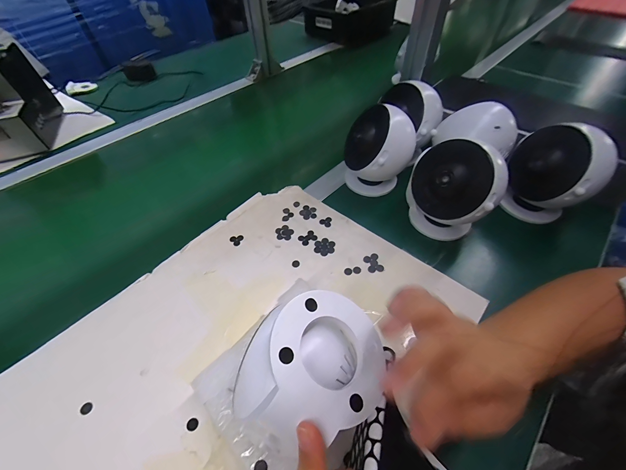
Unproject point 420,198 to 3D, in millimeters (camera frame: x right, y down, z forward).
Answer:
(142, -48, 372)

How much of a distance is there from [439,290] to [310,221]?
0.20 m

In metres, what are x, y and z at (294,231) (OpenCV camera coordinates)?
(-0.027, -0.005, 0.412)

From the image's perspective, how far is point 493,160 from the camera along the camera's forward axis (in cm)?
32.0

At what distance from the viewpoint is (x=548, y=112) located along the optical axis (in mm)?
500

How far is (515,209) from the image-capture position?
43.7 centimetres

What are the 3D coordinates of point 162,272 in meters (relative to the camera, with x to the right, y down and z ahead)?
(-0.198, 0.049, 0.369)

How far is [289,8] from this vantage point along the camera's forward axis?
4.564 feet

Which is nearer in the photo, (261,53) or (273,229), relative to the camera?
(273,229)

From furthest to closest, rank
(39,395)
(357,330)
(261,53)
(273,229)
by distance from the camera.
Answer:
(261,53) → (273,229) → (39,395) → (357,330)

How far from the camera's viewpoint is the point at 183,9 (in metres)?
0.98

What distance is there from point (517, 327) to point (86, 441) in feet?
1.34

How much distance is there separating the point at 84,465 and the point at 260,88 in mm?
1416

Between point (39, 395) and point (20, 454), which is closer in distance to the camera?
point (20, 454)

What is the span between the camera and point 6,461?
0.804 ft

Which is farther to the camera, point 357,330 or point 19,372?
point 19,372

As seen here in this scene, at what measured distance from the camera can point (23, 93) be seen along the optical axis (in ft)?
1.78

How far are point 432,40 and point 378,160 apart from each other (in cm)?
25.2

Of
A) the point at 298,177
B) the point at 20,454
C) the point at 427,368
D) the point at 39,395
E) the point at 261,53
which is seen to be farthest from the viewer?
the point at 298,177

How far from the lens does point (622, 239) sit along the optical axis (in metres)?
0.61

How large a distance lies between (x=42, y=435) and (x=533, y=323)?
0.46 m

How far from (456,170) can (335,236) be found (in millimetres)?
174

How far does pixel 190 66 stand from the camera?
100.4 cm
